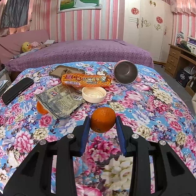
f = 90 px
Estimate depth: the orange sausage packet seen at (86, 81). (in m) 0.259
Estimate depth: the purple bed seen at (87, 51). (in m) 0.868
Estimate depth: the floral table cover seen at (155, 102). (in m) 0.218
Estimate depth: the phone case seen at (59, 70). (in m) 0.352
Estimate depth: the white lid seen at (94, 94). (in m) 0.228
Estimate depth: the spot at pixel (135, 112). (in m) 0.198
